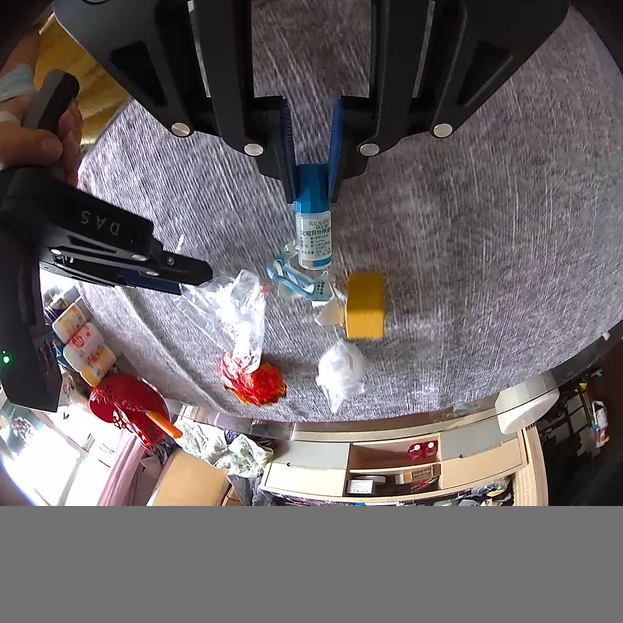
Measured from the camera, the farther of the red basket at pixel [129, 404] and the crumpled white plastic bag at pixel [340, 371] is the red basket.
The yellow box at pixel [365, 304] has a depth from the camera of 12 cm.
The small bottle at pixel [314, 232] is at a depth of 12 cm.
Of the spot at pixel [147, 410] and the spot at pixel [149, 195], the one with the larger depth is the spot at pixel [147, 410].
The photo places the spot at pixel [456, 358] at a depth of 17 cm.
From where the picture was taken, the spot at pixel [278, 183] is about 13 cm away.
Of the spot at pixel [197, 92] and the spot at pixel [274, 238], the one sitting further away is the spot at pixel [274, 238].
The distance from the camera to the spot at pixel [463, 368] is 18 cm.
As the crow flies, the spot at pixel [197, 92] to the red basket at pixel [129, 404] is 53 cm.
